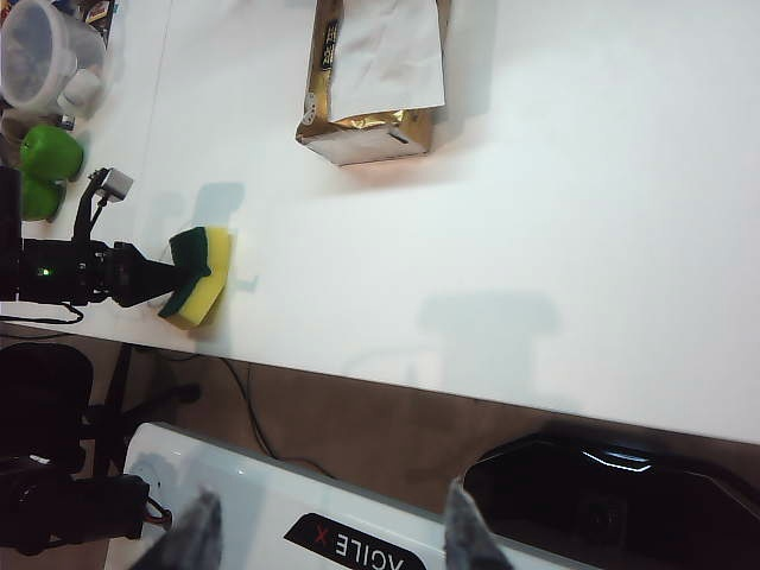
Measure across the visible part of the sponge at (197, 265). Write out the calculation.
True size: about 10.3 cm
Opposite edges: (188, 328), (203, 227)
Size in the image = sqrt((203 - 188)^2 + (328 - 227)^2) = 102 px
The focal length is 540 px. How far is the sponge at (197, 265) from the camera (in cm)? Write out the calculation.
Depth = focal length * true size / size in the image = 540 * 10.3 / 102 = 54.5 cm
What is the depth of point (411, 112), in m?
0.377
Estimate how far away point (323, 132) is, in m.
0.407
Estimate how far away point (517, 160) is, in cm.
36.4
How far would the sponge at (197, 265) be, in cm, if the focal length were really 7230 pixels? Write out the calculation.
Depth = focal length * true size / size in the image = 7230 * 10.3 / 102 = 730.1 cm
